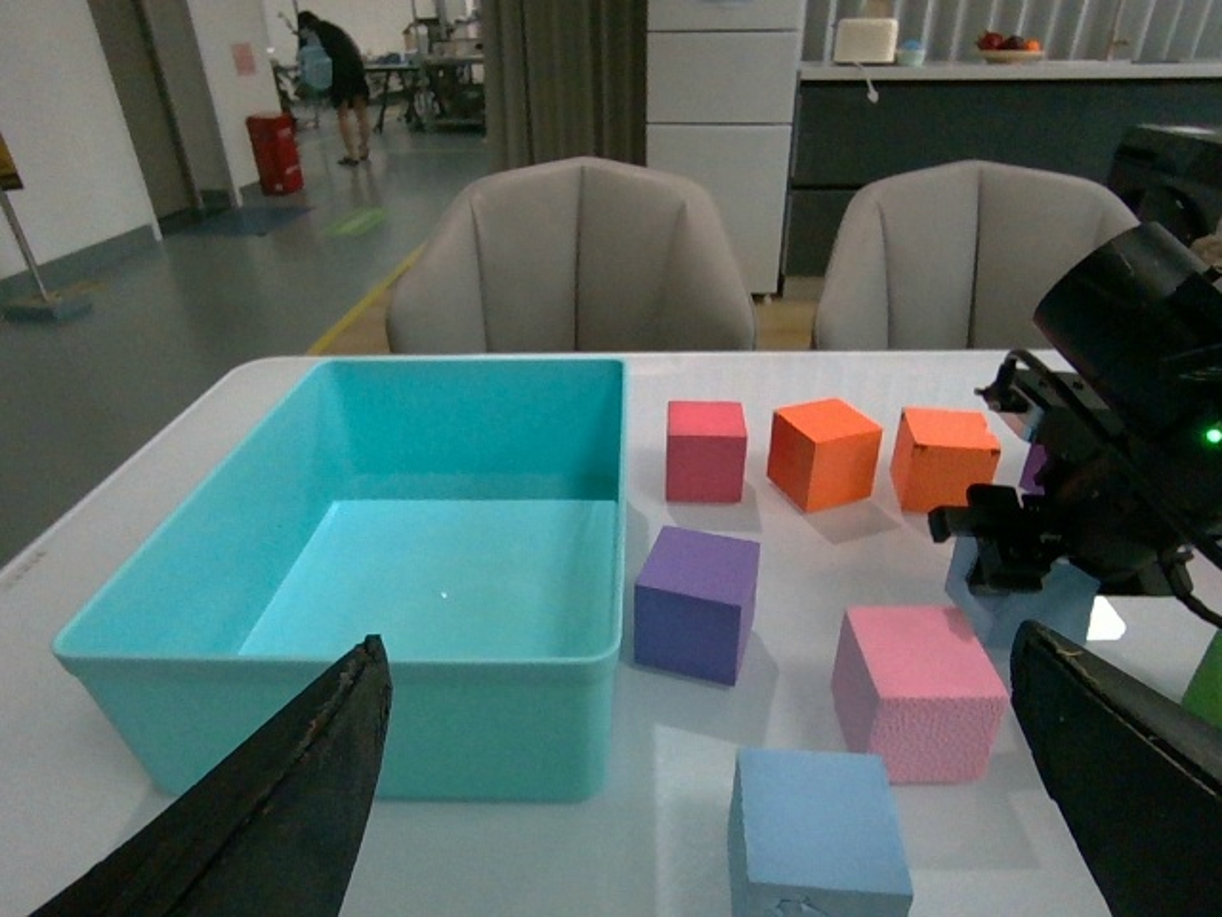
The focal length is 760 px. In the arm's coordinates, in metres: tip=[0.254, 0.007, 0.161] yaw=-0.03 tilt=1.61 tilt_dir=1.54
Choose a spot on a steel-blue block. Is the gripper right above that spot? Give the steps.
Steel-blue block: pixel (984, 606)
Spot straight below the gripper: below the picture
Offset right in the picture ≈ 0.208 m
Offset up in the picture ≈ 0.260 m
Picture right, in the arm's axes = (cos(yaw), sin(yaw)) = (cos(-0.03), sin(-0.03)) = (1.000, -0.030)
Picture up, in the arm's axes = (-sin(yaw), cos(yaw)) = (0.030, 1.000)
Move = offset right * picture right + offset up * picture up = 0.208 * (1.000, -0.030) + 0.260 * (0.030, 1.000) = (0.216, 0.254) m
Goal = tip + move = (0.254, 0.007) + (0.216, 0.254) = (0.470, 0.261) m
Distance to move = sqrt(0.216^2 + 0.254^2) = 0.333 m
Lined up (within 0.02 m)? 0.333 >= 0.02, so no
